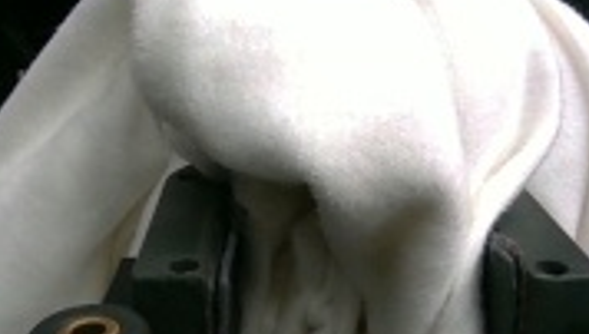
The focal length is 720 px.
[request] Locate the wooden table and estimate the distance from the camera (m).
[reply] I can't find the wooden table in this picture.
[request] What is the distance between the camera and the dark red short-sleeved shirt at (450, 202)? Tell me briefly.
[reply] I don't see a dark red short-sleeved shirt.
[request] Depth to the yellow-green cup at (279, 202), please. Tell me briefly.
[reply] There isn't a yellow-green cup in this view.
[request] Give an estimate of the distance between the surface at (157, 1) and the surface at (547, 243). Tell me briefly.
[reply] Somewhere around 0.053 meters.
